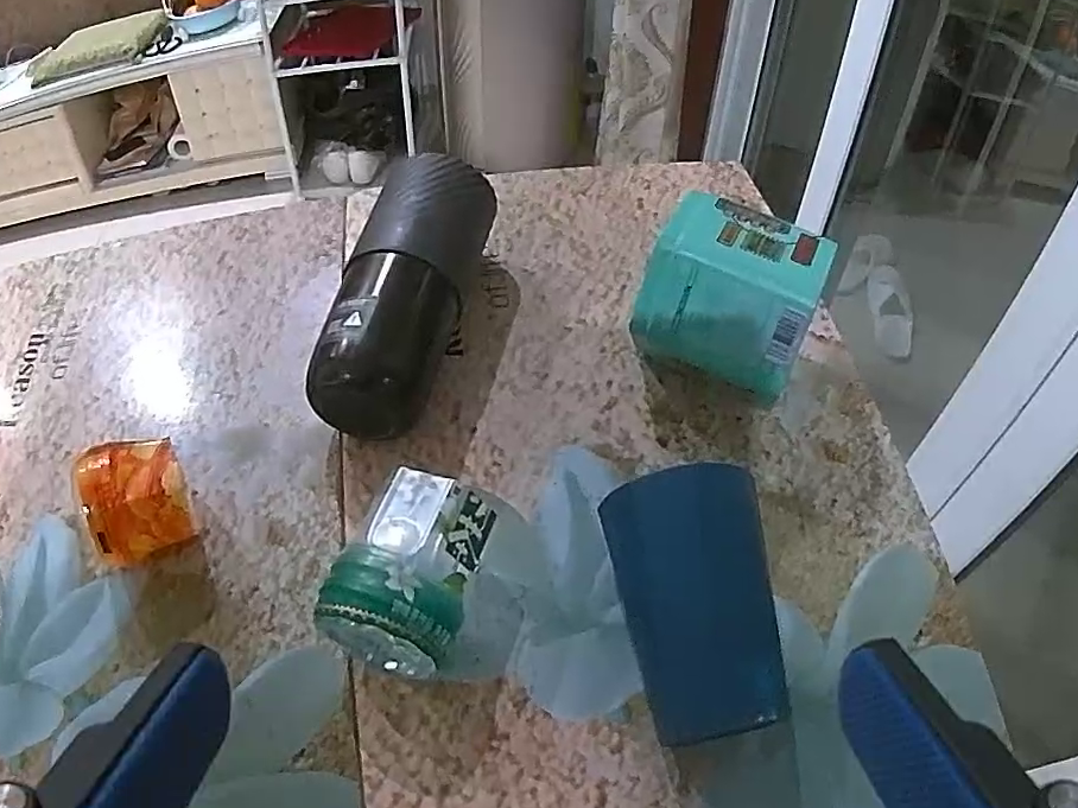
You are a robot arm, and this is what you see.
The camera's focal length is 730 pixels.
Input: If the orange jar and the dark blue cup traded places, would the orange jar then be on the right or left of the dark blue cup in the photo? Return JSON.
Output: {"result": "right"}
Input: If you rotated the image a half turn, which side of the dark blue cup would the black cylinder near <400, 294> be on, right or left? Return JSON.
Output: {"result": "right"}
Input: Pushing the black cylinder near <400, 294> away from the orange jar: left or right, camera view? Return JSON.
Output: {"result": "right"}
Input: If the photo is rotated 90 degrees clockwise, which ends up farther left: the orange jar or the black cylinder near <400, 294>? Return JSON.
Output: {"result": "the orange jar"}
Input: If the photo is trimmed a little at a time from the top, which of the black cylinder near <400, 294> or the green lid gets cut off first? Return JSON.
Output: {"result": "the black cylinder"}
